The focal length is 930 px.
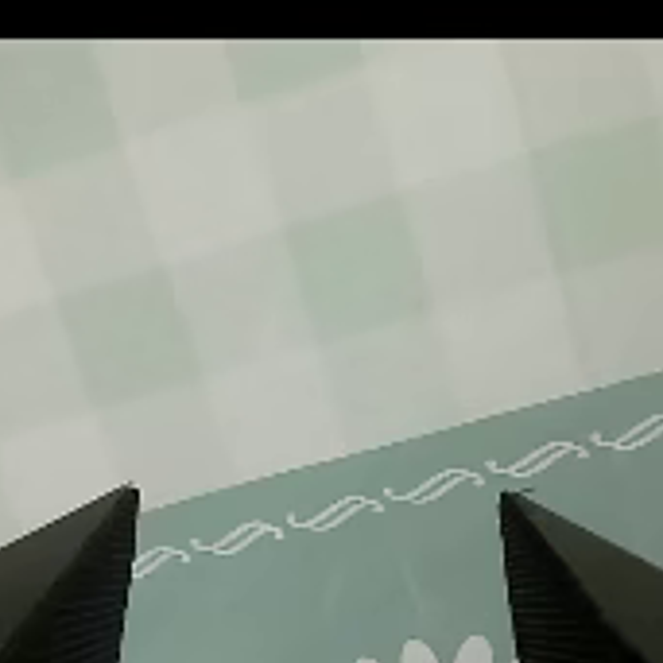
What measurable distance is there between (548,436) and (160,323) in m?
0.129

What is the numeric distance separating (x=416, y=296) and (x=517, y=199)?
0.042 metres

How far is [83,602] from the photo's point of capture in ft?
0.351

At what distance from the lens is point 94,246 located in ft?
0.961

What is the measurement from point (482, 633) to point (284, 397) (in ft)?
0.348

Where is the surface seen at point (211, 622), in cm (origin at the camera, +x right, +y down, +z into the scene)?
(-4.2, 10.1, 31.8)

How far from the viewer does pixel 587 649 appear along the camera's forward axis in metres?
0.088

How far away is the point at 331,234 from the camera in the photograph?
287 millimetres

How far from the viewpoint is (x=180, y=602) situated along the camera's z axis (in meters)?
0.317

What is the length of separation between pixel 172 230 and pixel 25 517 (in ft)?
0.369

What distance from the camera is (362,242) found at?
28.7 cm

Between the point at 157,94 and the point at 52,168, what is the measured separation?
0.131 feet

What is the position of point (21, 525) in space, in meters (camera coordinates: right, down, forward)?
(-0.106, 0.066, 0.315)

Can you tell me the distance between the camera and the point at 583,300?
287mm

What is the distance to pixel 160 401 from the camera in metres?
0.302

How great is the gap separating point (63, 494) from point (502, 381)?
0.493 ft

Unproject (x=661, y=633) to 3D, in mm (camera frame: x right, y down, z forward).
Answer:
(29, 26, 79)

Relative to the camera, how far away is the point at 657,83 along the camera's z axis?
27.1 centimetres
